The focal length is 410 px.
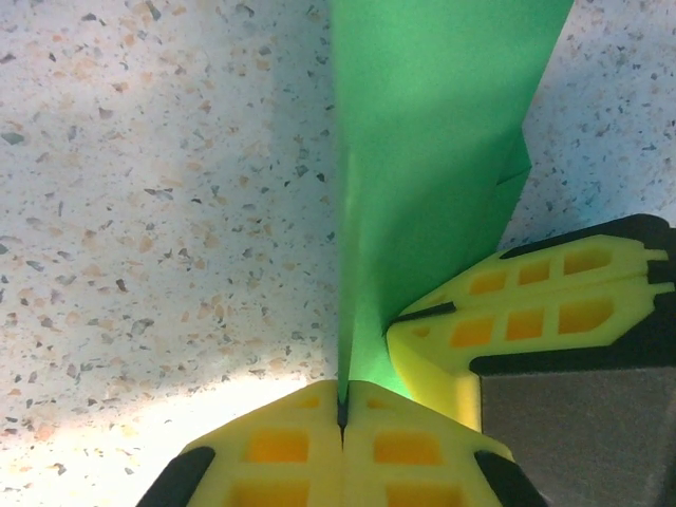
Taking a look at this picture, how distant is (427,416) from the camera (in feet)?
0.239

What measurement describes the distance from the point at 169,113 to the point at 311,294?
6.0 centimetres

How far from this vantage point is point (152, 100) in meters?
0.102

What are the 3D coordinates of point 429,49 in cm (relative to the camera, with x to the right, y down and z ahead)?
(2.3, -5.2, 10.4)

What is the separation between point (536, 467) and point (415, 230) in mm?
62

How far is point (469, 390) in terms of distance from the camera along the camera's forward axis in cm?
8.4

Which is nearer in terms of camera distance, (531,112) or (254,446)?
(254,446)

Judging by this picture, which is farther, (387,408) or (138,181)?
(138,181)

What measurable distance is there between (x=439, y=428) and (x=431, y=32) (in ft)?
0.303

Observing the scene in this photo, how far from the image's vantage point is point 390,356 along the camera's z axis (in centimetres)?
11.8

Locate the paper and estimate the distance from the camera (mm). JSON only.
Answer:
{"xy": [423, 158], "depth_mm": 110}

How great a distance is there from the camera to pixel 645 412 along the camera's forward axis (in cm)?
6.7

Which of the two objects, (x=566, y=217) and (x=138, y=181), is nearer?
(x=138, y=181)

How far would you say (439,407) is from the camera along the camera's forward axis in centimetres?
9.7

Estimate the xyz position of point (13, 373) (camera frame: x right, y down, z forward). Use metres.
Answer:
(-0.083, 0.031, 0.104)

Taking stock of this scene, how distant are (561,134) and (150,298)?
0.431 feet

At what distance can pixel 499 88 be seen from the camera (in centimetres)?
11.4

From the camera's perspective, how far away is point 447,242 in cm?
11.9
